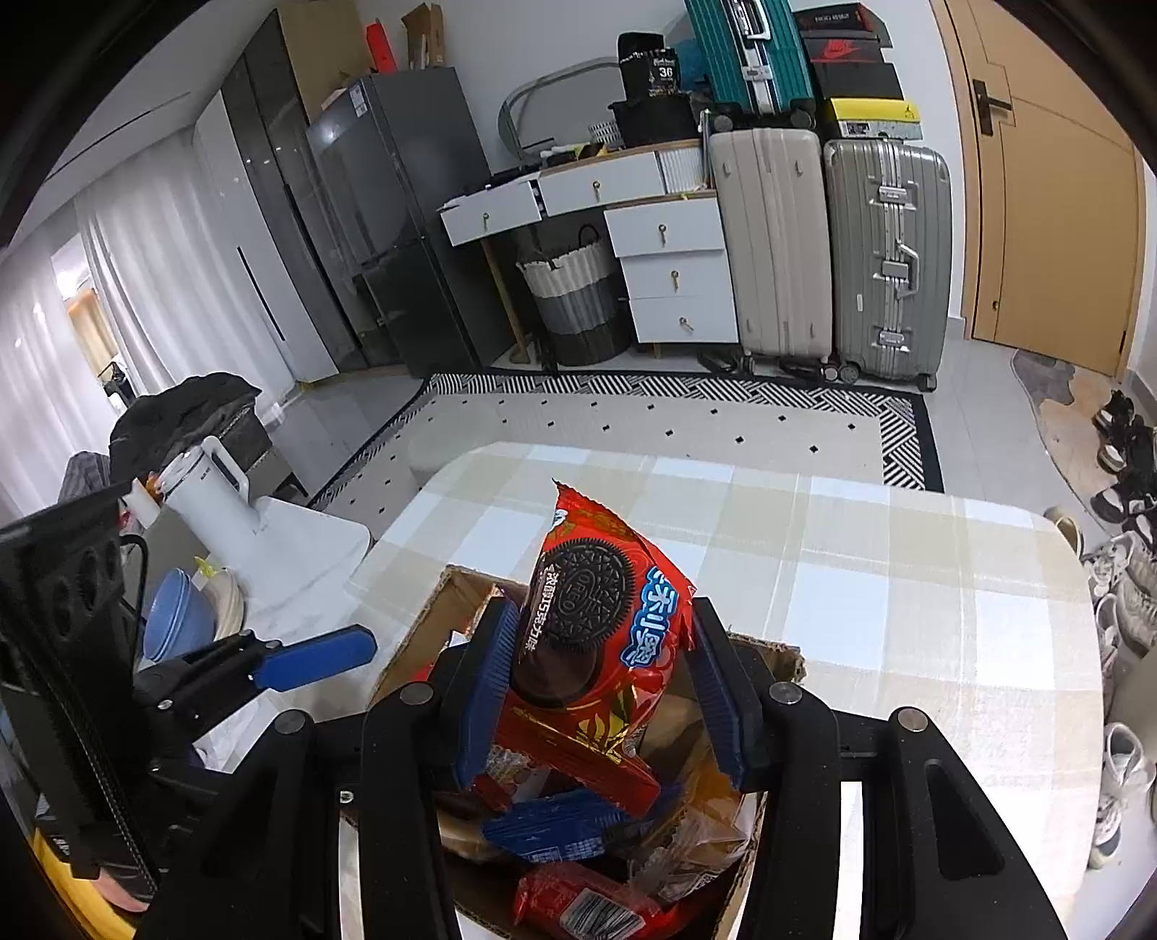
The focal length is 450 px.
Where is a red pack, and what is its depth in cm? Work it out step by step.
Location: (604, 631)
Opposite edges: (519, 632), (673, 666)
Size in pixels = √((673 - 519)² + (666 - 632)²) = 158 px
Real size ≈ 4.1 cm
Distance from the camera = focal length × real size / size in pixels = 450 × 4.1 / 158 = 11.7 cm
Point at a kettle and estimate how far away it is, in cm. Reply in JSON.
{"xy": [223, 513], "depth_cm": 74.5}
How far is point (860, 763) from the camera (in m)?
0.06
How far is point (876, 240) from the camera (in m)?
0.96
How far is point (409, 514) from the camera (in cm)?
48.8
